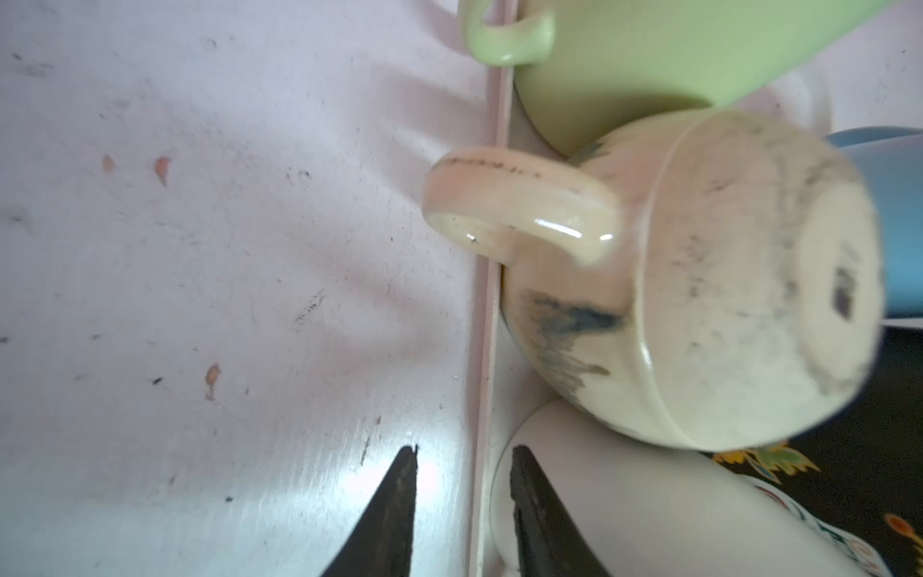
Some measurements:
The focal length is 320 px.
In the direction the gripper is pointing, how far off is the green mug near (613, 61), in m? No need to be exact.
Still 0.06 m.
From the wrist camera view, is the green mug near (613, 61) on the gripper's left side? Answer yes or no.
No.
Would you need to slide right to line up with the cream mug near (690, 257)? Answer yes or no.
Yes.
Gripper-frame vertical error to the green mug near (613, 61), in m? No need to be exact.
It's 0.10 m up in the gripper's frame.
